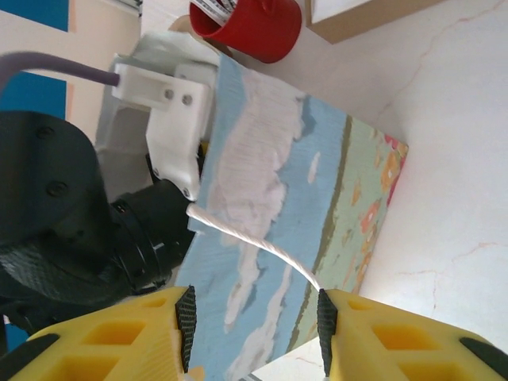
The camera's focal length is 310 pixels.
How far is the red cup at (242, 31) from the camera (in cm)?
40.8
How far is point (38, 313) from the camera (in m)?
0.149
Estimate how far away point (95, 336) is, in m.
0.067
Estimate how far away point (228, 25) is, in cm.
35.3
